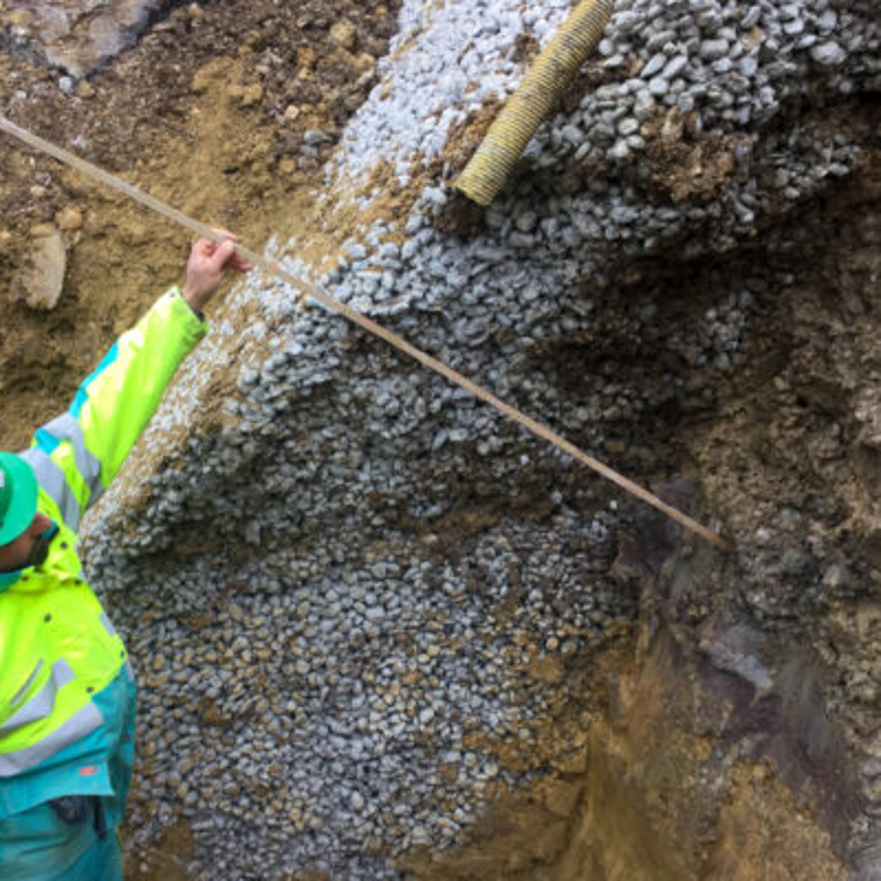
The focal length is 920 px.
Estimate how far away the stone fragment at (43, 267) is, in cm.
391.6
